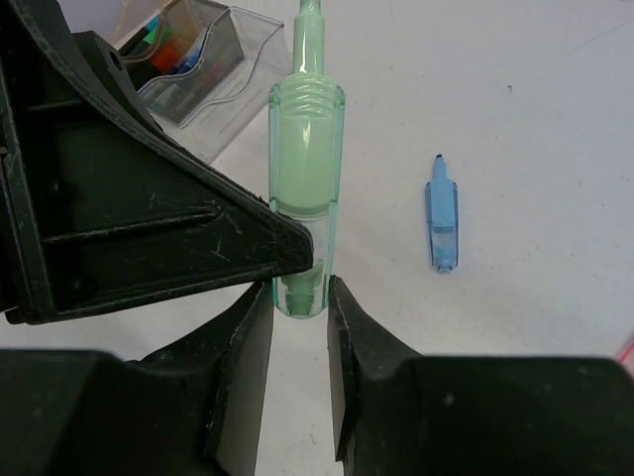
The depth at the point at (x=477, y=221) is 33.1 centimeters.
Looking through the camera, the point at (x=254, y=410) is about 10.4 centimeters away.
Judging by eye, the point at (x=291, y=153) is 13.2 centimeters from the camera.
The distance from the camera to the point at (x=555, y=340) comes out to 27.9 centimeters.
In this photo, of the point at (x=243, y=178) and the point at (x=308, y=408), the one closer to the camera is the point at (x=308, y=408).
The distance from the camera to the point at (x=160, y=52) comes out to 48.4 centimeters.
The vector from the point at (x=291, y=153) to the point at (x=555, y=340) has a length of 25.4 centimeters.
